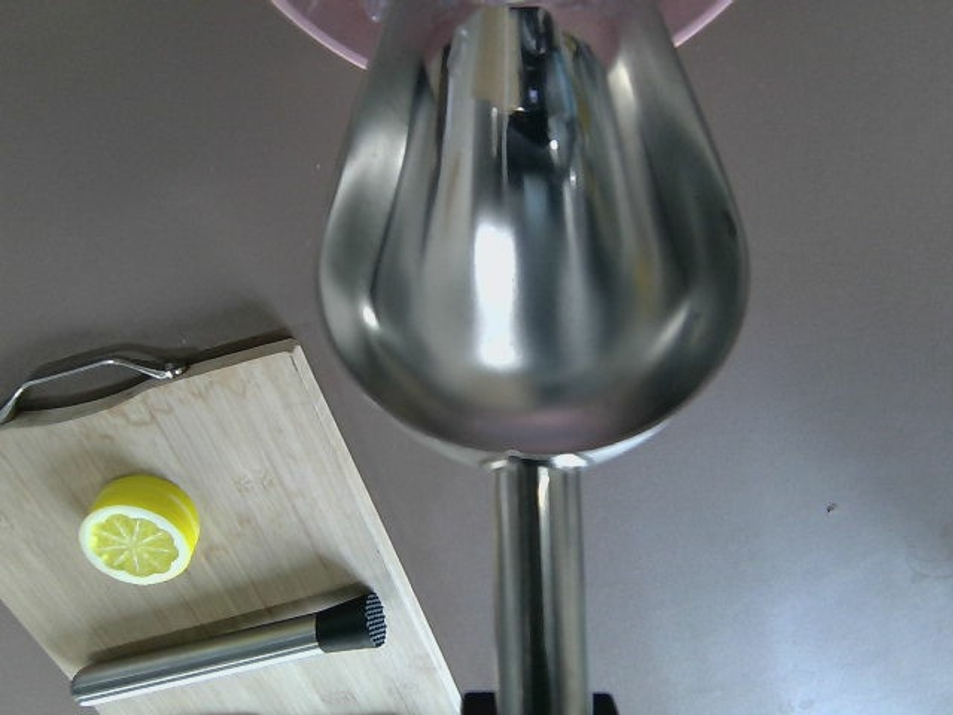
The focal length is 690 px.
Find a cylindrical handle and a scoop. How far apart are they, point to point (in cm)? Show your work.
Cylindrical handle: at (535, 583), depth ≈ 11.1 cm
Scoop: at (535, 240), depth ≈ 11.8 cm
Difference across the image ≈ 5.6 cm
Depth difference = 11.8 − 11.1 = 0.7 cm
Straight-line distance = √(difference across the image² + depth difference²) = √(5.6² + 0.7²) = 5.6 cm
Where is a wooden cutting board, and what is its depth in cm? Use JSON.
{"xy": [270, 477], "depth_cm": 38.4}
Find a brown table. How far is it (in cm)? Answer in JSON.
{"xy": [834, 449], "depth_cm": 40.9}
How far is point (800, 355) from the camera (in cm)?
38.0
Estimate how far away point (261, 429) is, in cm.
37.0
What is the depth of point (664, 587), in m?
0.45
